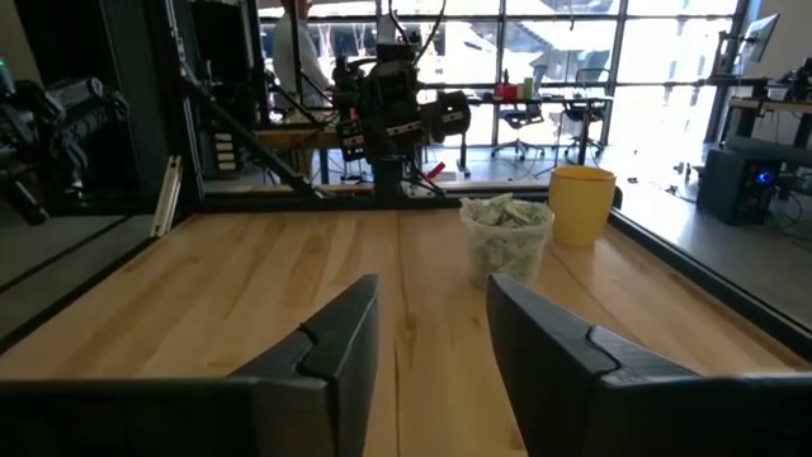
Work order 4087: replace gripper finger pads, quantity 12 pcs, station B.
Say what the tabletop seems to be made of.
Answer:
Light-coloured wood
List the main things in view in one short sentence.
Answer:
A wooden table, gripper fingers, a filled clear tub, a yellow container, a black robot arm, desks, chairs, a monitor and large windows are in view.
Give the lateral move that would center the gripper on the sachets seen at (505, 212). I need it in cm. A rough figure will do. Leave out the unit. Count right as positive.
Answer:
10
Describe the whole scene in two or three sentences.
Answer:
A pair of dark gripper fingers reaches over a wooden tabletop, with a clear tub of small pale green items and a yellow container near the far right side. Behind the table is a black robot arm on a dark frame, and a person is partly visible at the left. The room beyond has desks, office chairs and large bright windows.
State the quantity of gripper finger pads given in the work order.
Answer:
12 pcs
